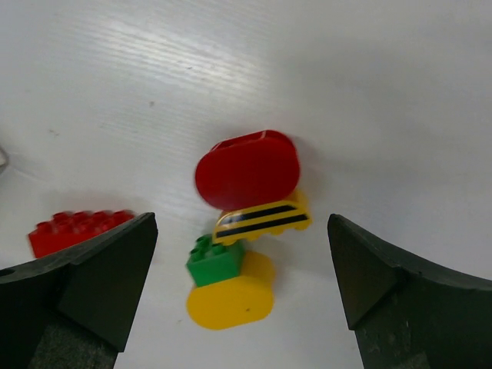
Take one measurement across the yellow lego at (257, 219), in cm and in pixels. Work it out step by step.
True size ≈ 6.0 cm
Edges: (213, 231), (307, 207)
Size in pixels = √((307 - 213)² + (231 - 207)²) = 97 px
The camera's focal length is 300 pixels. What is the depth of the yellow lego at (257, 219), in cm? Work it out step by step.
Depth = focal length · true size / size in pixels = 300 · 6.0 / 97 = 18.6 cm
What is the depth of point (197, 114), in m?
0.198
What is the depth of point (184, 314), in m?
0.252
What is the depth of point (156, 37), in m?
0.185
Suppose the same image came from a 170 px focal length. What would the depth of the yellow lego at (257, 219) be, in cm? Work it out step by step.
Depth = focal length · true size / size in pixels = 170 · 6.0 / 97 = 10.5 cm
